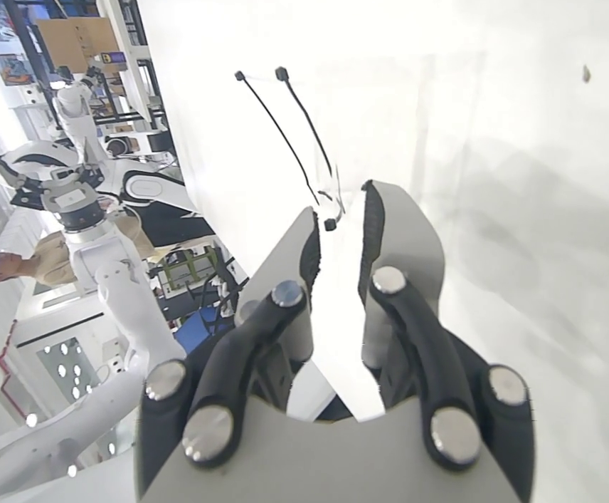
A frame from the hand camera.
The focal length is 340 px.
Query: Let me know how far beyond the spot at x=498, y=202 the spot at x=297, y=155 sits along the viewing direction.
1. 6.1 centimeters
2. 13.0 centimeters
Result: 2.
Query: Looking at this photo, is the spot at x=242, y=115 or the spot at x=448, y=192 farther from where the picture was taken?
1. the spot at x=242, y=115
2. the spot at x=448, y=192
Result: 1.
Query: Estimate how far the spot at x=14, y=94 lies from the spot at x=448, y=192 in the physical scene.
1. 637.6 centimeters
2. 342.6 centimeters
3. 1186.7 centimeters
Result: 1.
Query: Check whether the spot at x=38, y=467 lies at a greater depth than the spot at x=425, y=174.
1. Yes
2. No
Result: 1.
